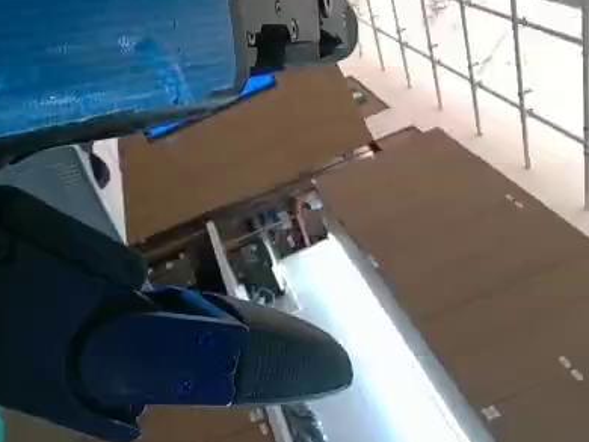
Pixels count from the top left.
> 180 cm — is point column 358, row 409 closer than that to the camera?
no
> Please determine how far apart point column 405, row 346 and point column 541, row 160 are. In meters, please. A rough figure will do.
1.85 m or so.
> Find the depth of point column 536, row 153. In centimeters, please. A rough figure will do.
It's 393 cm away.
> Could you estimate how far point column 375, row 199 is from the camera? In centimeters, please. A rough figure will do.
About 347 cm from the camera.
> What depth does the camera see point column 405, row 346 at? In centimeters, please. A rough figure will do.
273 cm.
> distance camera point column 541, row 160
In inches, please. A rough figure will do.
Its depth is about 154 in.
